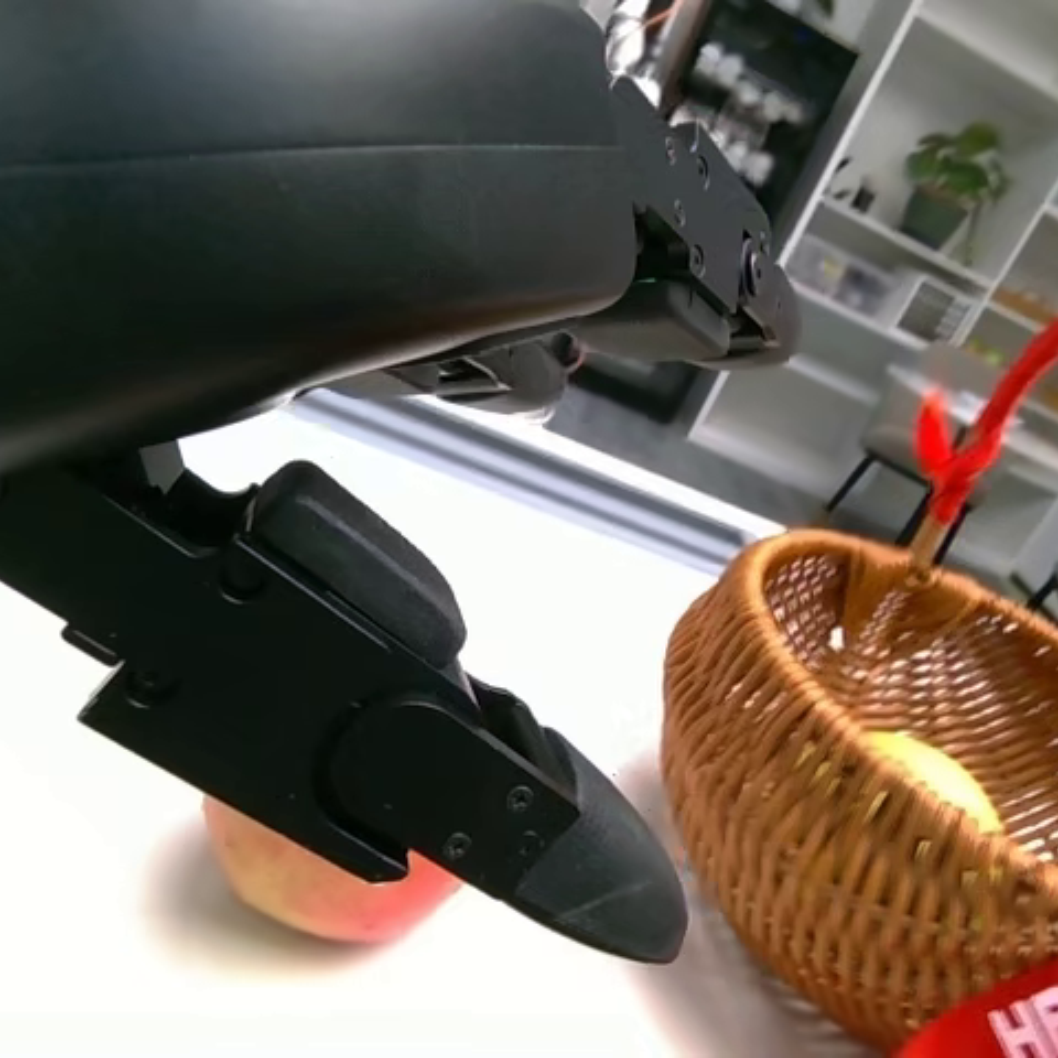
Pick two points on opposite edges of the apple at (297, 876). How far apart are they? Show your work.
Actual size ~ 4.8 cm
Edges: (214, 854), (431, 913)
Apparent size = sqrt((431 - 214)**2 + (913 - 854)**2) = 225 px
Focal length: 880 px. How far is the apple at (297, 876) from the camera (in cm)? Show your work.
Depth = focal length * actual size / apparent size = 880 * 4.8 / 225 = 18.8 cm
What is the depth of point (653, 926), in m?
0.108
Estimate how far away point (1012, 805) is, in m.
0.320
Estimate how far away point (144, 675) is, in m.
0.082
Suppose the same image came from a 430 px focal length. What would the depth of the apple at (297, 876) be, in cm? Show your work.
Depth = focal length * actual size / apparent size = 430 * 4.8 / 225 = 9.2 cm
